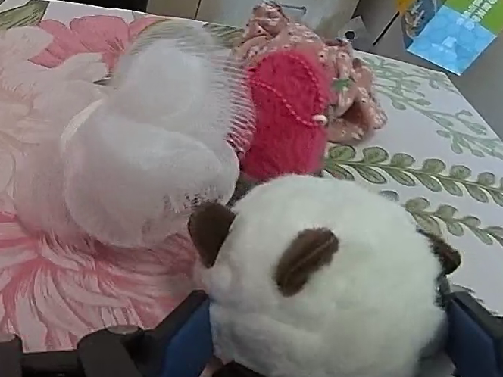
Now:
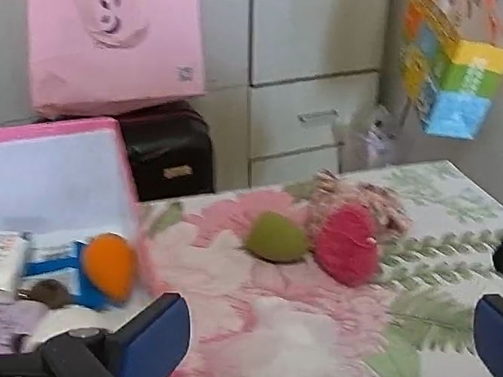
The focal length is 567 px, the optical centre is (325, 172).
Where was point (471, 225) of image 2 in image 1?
[468, 158]
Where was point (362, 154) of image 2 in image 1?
hidden
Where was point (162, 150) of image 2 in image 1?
out of view
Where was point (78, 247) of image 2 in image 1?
out of view
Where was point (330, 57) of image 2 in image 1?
out of view
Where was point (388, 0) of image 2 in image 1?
out of view
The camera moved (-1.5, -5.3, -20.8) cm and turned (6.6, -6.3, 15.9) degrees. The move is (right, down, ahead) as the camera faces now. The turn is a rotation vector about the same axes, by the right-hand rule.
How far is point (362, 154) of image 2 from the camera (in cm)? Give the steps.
Match in image 1: hidden, so can't triangulate
Depth by eye ≈ 139.2 cm
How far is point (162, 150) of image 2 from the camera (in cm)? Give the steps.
Match in image 1: out of view, so can't triangulate
Depth by eye ≈ 97.0 cm
